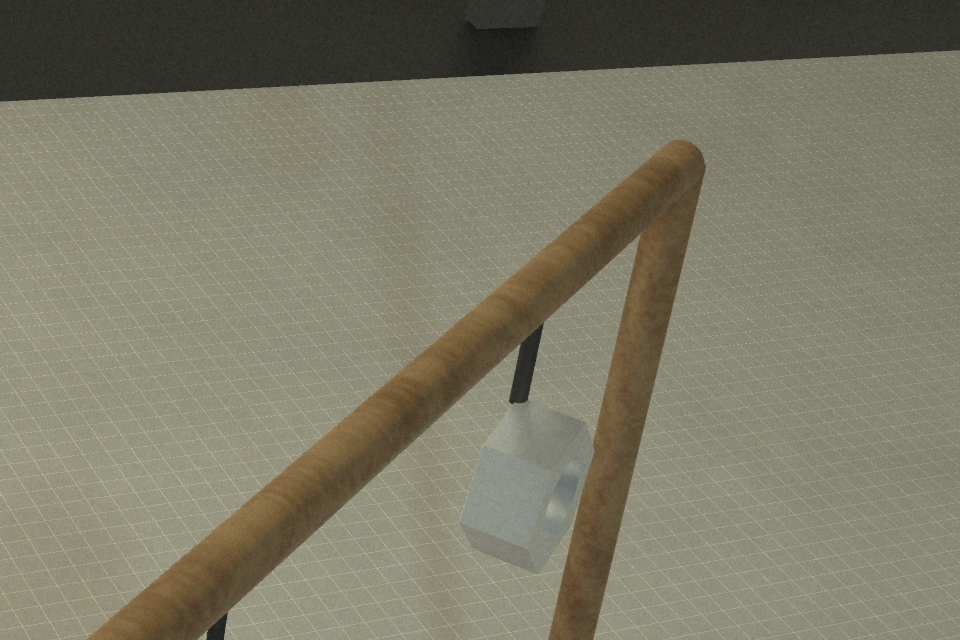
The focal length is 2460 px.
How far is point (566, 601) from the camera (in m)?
0.54
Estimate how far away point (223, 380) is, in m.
0.83
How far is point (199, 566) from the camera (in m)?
0.33
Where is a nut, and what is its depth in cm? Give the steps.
Position in the image: (527, 485)
Endpoints: (499, 558), (554, 411)
Span in pixels = sqrt((554 - 499)^2 + (558 - 411)^2) = 157 px
Real span ≈ 2.8 cm
Distance from the camera = focal length * real span / span in pixels = 2460 * 2.8 / 157 = 43.9 cm
